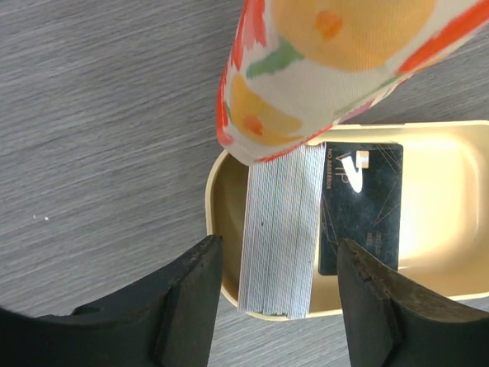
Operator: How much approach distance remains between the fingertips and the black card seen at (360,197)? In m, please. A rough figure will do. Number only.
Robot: 0.07
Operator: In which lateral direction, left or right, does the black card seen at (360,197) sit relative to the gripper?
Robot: right
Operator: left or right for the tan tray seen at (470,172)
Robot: right
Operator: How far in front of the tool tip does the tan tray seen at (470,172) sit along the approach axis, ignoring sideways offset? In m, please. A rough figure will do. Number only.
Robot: 0.09
